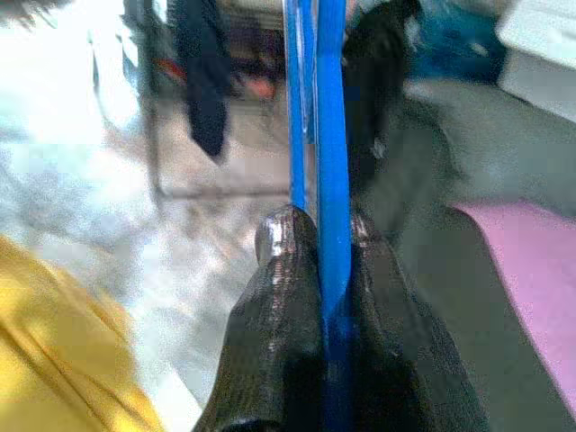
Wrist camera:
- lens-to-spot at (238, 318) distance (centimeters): 6.1
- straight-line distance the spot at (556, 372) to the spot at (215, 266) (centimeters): 80.4
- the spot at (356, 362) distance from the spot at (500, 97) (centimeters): 97.8
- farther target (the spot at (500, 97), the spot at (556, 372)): spot at (500, 97)
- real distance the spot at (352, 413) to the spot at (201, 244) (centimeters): 108.9
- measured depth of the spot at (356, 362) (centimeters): 6.1
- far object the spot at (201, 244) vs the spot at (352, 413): spot at (201, 244)
